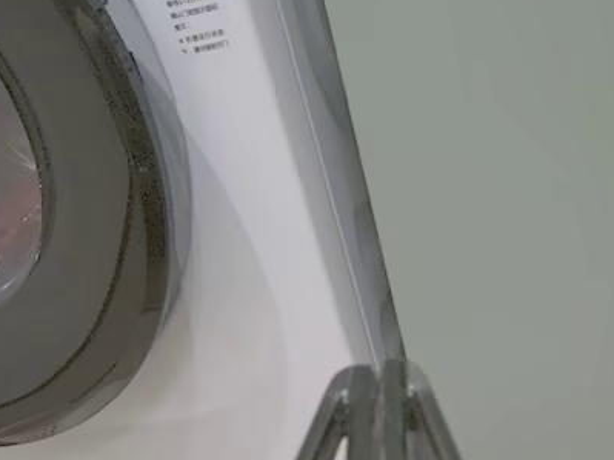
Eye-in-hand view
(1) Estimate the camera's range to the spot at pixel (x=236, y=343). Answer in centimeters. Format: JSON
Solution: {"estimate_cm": 56.6}
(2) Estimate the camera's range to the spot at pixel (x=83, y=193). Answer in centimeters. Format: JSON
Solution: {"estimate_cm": 48.6}
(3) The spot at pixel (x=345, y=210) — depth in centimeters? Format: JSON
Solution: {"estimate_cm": 51.2}
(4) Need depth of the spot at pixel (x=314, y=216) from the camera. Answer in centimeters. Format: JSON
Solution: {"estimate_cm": 50.1}
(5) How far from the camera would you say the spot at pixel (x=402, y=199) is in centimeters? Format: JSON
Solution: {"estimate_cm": 48.5}
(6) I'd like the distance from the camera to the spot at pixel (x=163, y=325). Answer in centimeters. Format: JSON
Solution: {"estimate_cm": 53.7}
